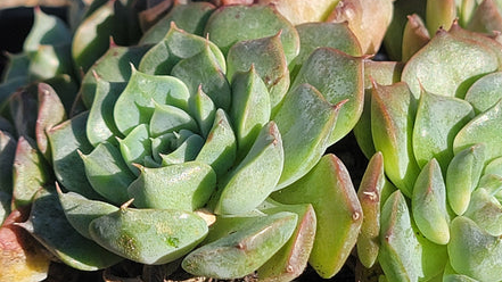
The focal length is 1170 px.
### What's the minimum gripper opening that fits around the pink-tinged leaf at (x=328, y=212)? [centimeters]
1.9 cm

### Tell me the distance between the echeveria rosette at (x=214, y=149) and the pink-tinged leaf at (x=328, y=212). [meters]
0.028 m

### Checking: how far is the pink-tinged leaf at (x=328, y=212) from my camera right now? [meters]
0.256 m

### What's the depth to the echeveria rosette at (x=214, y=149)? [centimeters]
25.5 cm

